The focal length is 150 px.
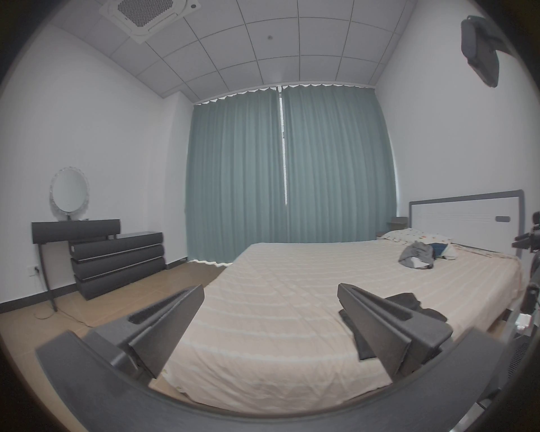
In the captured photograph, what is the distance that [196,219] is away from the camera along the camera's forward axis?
219.4cm

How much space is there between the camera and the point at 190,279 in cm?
152.1

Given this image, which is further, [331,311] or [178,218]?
[178,218]

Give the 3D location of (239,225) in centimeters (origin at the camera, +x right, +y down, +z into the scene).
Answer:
(-43.1, 13.1, 208.8)

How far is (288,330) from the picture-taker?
0.35m

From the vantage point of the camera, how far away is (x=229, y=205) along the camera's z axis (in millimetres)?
2105

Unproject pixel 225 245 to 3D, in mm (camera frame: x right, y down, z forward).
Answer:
(-652, 446, 2128)

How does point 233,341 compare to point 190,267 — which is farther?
point 190,267

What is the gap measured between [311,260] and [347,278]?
0.36 meters

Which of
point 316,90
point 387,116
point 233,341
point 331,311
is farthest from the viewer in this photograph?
point 316,90

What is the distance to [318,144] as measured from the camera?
189.2 centimetres

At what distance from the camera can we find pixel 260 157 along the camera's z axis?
2.03 meters

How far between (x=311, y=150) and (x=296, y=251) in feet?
4.71

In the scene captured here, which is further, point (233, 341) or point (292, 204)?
point (292, 204)

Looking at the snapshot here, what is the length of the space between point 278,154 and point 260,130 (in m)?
0.50

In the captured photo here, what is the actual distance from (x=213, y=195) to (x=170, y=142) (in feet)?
3.60

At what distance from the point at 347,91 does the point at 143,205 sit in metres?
3.72

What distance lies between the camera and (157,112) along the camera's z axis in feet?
5.82

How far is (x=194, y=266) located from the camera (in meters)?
1.99

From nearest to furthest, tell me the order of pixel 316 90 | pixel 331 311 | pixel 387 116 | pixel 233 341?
pixel 233 341 < pixel 331 311 < pixel 387 116 < pixel 316 90

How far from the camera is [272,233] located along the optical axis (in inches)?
79.20

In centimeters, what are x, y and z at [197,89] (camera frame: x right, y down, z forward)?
(-122.8, -217.2, 185.0)

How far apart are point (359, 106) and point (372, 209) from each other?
5.469ft
